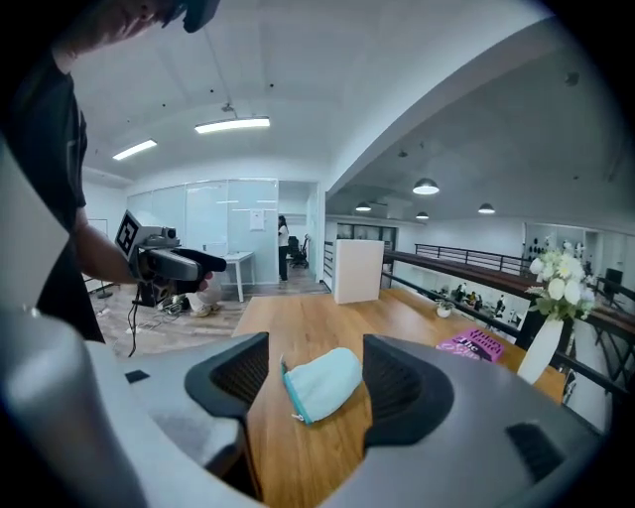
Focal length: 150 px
Point to the pouch, then give the depth in feet.
(322, 382), 1 foot
distance the spot at pixel (237, 192) and the spot at pixel (250, 250)
Roughly is fine.
4 feet
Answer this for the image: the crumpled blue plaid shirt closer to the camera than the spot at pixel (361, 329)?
I can't answer that: there isn't a crumpled blue plaid shirt in the photo.
